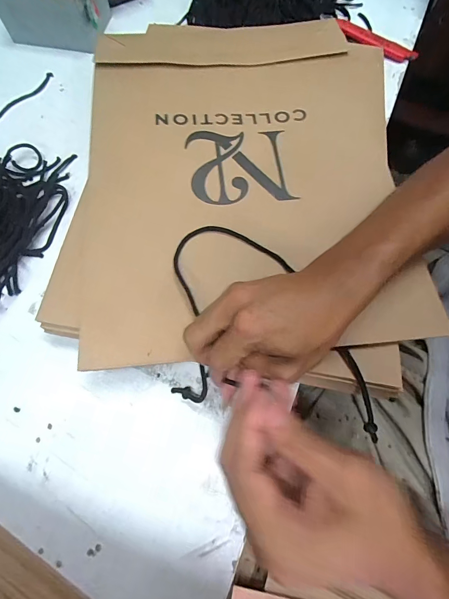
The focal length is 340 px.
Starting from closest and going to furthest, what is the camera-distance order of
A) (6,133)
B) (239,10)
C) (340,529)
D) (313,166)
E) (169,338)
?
(340,529) → (169,338) → (313,166) → (6,133) → (239,10)

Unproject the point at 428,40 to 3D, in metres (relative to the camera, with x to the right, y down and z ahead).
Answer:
(0.358, -0.456, 0.537)

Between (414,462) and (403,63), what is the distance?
1.725ft

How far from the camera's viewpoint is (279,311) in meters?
0.243

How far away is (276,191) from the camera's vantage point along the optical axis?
14.22 inches

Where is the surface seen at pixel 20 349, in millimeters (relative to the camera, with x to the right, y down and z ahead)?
(-211, 47, 349)

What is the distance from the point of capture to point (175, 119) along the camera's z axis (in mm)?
366

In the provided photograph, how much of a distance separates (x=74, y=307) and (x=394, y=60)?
55.7 cm

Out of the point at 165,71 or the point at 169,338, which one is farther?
the point at 165,71

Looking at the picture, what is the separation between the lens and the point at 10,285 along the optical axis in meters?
0.361

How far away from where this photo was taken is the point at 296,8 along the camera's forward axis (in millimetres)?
469

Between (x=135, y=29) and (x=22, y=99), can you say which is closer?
(x=22, y=99)

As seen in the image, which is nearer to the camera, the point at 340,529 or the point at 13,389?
the point at 340,529

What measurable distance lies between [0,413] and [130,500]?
14.6cm

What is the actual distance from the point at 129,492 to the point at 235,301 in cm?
20.0

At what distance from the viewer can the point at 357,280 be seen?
25.4 cm

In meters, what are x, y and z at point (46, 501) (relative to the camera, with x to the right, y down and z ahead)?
(-0.155, 0.167, 0.318)

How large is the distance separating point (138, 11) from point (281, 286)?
56.2 cm

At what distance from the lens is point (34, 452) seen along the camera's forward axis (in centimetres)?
32.7

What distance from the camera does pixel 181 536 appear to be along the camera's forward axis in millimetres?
320

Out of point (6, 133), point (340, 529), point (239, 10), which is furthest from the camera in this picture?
point (239, 10)

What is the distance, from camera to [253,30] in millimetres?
406

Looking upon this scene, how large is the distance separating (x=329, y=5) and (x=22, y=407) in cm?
70.8
